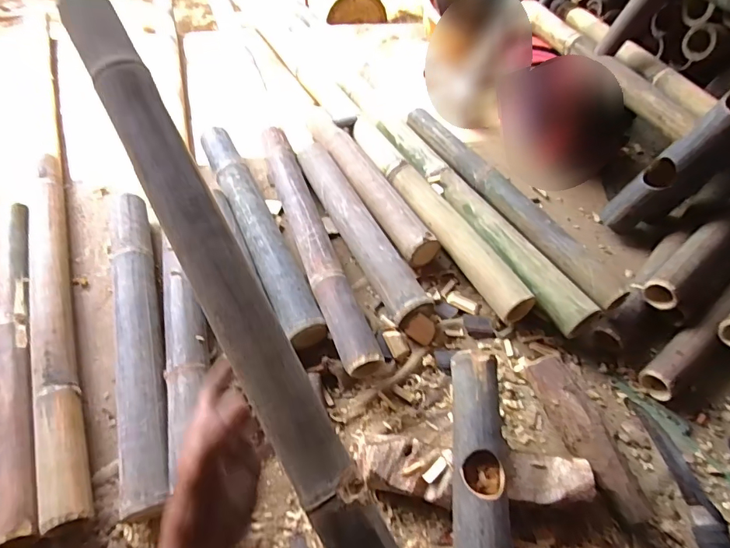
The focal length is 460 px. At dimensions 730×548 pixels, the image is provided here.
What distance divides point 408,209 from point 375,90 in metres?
0.467

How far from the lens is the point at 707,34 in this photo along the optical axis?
976 mm

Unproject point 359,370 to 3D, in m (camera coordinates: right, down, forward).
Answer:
(-0.008, 0.152, 0.722)

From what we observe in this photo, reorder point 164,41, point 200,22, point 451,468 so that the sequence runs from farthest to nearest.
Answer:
point 200,22 > point 164,41 > point 451,468

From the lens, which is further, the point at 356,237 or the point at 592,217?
the point at 592,217

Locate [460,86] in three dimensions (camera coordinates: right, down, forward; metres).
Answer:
(0.259, -0.506, 1.235)

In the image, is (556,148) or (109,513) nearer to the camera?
(109,513)

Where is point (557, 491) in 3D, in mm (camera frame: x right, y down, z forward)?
(267, 300, 630)

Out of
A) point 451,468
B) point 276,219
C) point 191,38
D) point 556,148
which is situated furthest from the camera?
point 191,38

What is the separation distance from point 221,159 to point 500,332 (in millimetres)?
691

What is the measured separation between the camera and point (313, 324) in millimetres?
774

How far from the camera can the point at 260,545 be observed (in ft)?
2.050

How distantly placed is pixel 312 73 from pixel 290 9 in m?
0.435

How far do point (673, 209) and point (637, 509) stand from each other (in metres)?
0.701

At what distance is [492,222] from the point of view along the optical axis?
2.968 feet

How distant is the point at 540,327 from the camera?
33.51 inches

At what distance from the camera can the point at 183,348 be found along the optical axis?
716 millimetres

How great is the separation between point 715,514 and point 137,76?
93.6cm

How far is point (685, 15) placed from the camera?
0.999 m

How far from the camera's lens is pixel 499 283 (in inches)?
31.85

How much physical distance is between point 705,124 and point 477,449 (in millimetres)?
758

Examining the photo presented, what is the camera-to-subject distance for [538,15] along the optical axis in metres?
1.137

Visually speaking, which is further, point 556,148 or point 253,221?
point 556,148
